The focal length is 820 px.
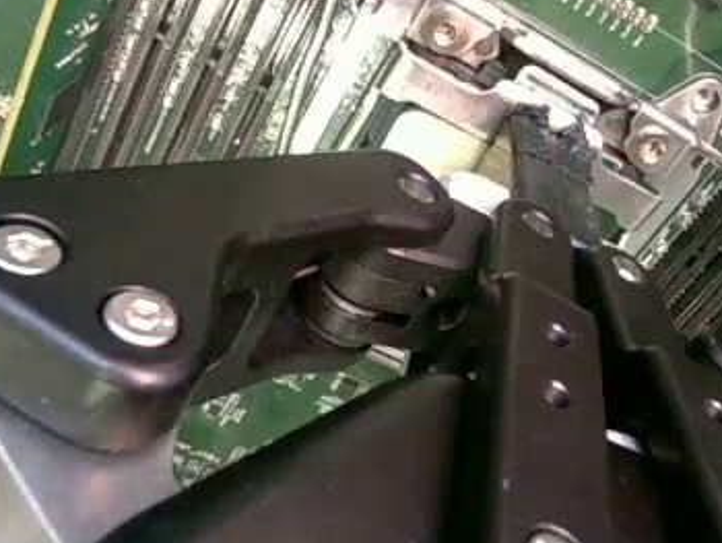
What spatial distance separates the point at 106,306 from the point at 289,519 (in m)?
0.024

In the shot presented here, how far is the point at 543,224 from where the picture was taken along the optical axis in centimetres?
12.1

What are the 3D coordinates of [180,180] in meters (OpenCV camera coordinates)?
(-0.019, -0.010, 0.092)

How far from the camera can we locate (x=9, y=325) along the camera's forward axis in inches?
2.69

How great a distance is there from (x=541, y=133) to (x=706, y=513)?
88 millimetres

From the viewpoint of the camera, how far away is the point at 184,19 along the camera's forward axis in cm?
15.2

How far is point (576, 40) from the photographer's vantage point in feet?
0.484

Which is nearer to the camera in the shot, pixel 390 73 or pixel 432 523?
pixel 432 523

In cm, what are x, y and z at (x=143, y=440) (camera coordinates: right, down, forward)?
(-1.8, 1.4, 7.4)

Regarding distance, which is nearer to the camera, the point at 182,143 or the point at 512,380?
the point at 512,380

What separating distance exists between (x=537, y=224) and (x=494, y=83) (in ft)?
0.134

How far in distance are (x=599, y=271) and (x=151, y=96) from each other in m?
0.093

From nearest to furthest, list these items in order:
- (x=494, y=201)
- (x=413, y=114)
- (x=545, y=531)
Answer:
(x=545, y=531) → (x=494, y=201) → (x=413, y=114)

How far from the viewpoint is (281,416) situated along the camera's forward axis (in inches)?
8.35

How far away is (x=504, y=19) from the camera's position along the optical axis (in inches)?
5.65

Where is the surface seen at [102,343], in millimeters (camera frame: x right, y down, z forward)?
(-20, 6, 69)

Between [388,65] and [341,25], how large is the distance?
0.011 metres

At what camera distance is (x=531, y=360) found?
85mm

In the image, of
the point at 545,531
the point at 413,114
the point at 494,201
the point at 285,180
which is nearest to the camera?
the point at 545,531

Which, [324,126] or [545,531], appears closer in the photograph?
[545,531]

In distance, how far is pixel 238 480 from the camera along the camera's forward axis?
0.223 feet

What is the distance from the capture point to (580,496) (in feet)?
0.229
